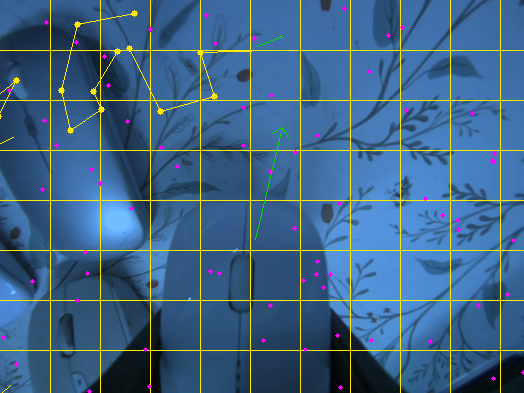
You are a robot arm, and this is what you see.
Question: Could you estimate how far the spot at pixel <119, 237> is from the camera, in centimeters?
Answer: 11.1

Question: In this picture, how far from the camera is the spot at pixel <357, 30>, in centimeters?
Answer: 11.3

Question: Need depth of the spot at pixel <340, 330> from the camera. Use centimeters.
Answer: 8.1

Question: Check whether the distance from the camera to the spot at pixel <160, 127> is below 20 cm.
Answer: yes

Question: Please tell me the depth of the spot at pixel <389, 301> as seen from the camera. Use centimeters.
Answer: 14.9

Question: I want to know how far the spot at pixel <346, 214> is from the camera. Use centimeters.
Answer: 13.4

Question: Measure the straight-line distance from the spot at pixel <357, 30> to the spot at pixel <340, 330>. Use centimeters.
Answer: 12.9

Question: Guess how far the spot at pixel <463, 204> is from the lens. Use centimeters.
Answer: 13.6

